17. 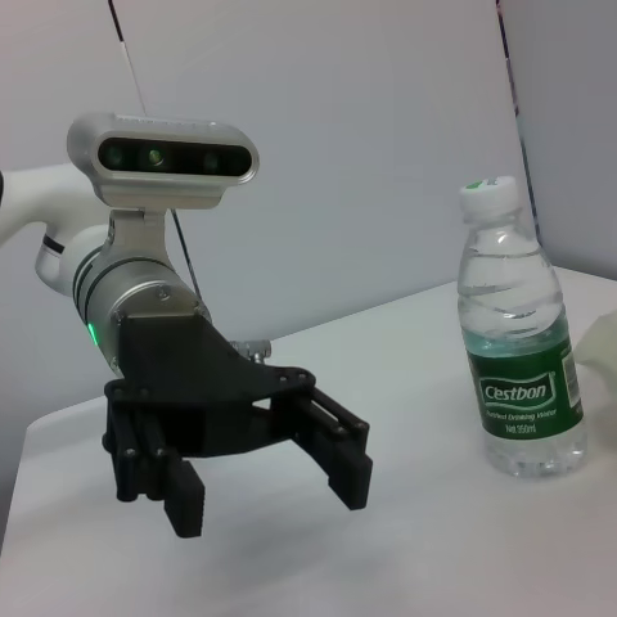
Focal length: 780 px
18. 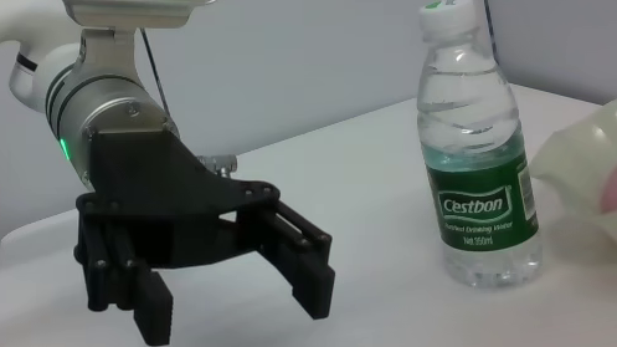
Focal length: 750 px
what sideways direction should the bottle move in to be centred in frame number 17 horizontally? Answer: left
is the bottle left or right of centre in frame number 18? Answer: right
